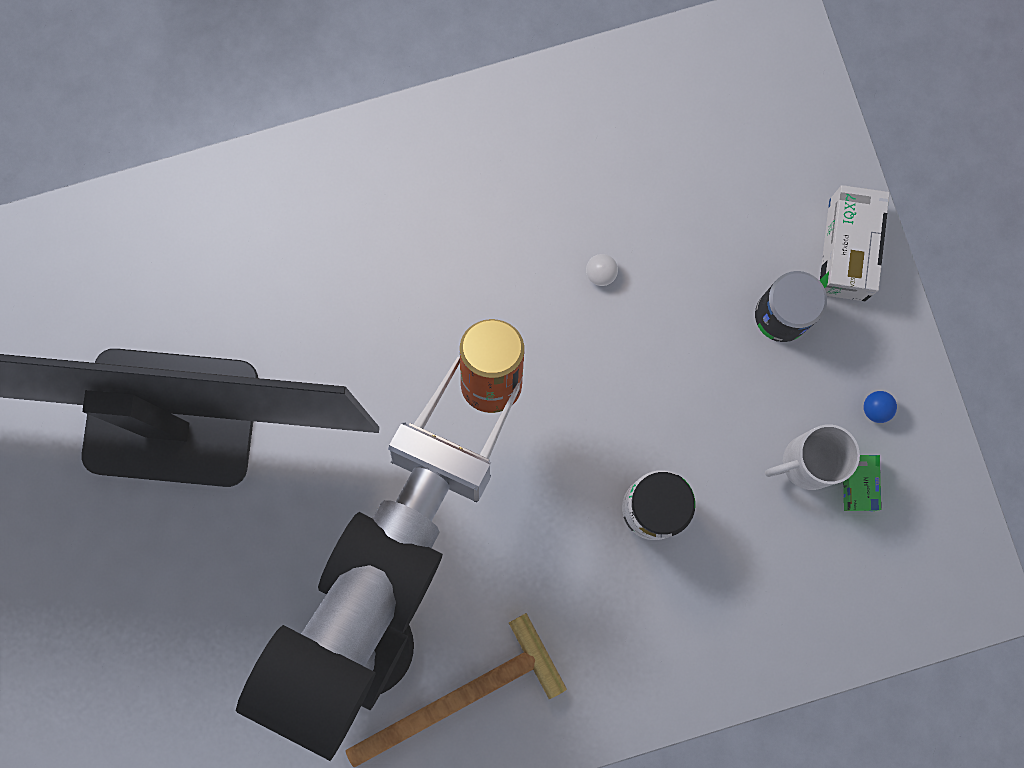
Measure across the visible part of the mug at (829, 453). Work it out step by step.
Physical span ≈ 9.9 cm
Edges: (787, 475), (855, 441)
Span in pixels = sqrt((855 - 787)^2 + (475 - 441)^2) = 76 px
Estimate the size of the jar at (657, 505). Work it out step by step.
Physical span ≈ 9.1 cm
Edges: (626, 521), (691, 489)
Span in pixels = sqrt((691 - 626)^2 + (521 - 489)^2) = 72 px
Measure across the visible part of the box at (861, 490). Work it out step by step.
Physical span ≈ 7.1 cm
Edges: (861, 455), (862, 510)
Span in pixels = sqrt((862 - 861)^2 + (510 - 455)^2) = 55 px
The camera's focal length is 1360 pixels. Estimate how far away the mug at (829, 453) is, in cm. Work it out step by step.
Distance = focal length * physical span / span in pixels = 1360 * 9.9 / 76 = 177.2 cm
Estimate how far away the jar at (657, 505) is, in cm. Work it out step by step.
Distance = focal length * physical span / span in pixels = 1360 * 9.1 / 72 = 171.9 cm
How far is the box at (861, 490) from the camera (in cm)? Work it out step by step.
Distance = focal length * physical span / span in pixels = 1360 * 7.1 / 55 = 175.6 cm
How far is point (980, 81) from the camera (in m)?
2.704
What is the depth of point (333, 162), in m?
1.870
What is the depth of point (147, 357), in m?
1.820
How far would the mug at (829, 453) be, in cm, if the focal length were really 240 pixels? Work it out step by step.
Distance = focal length * physical span / span in pixels = 240 * 9.9 / 76 = 31.3 cm
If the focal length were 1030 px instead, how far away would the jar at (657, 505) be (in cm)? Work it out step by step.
Distance = focal length * physical span / span in pixels = 1030 * 9.1 / 72 = 130.2 cm
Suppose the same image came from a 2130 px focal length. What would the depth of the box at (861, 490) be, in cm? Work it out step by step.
Distance = focal length * physical span / span in pixels = 2130 * 7.1 / 55 = 275.0 cm
